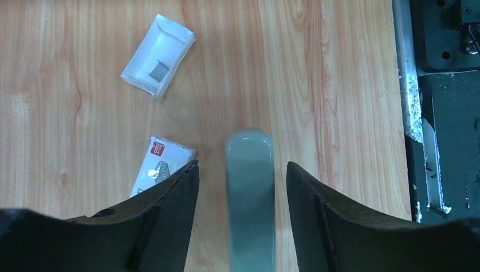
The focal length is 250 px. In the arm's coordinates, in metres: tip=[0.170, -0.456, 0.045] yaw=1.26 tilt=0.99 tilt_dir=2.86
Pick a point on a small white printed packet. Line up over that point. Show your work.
Small white printed packet: at (162, 165)
Spot straight below the gripper: (242, 166)
Error right in the image ~ -0.053 m
Error up in the image ~ 0.000 m
Image right, in the arm's axes = (cos(yaw), sin(yaw)) = (cos(1.26), sin(1.26)) = (0.306, 0.952)
Image up, in the arm's axes = (-sin(yaw), cos(yaw)) = (-0.952, 0.306)
Move = error right * image right + error up * image up = -0.053 * (0.306, 0.952) + 0.000 * (-0.952, 0.306) = (-0.016, -0.050) m
Target = tip + move = (0.170, -0.456) + (-0.016, -0.050) = (0.154, -0.506) m
Distance to move = sqrt((-0.016)**2 + (-0.050)**2) = 0.052 m
Lined up already (within 0.02 m)? 0.052 >= 0.02, so no
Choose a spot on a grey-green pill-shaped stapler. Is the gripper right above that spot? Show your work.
Grey-green pill-shaped stapler: at (250, 192)
Spot straight below the gripper: (242, 166)
Error right in the image ~ 0.006 m
Error up in the image ~ -0.014 m
Image right, in the arm's axes = (cos(yaw), sin(yaw)) = (cos(1.26), sin(1.26)) = (0.306, 0.952)
Image up, in the arm's axes = (-sin(yaw), cos(yaw)) = (-0.952, 0.306)
Move = error right * image right + error up * image up = 0.006 * (0.306, 0.952) + (-0.014) * (-0.952, 0.306) = (0.015, 0.001) m
Target = tip + move = (0.170, -0.456) + (0.015, 0.001) = (0.185, -0.455) m
Distance to move = sqrt(0.015**2 + 0.001**2) = 0.015 m
Lined up (within 0.02 m)? 0.015 < 0.02, so yes
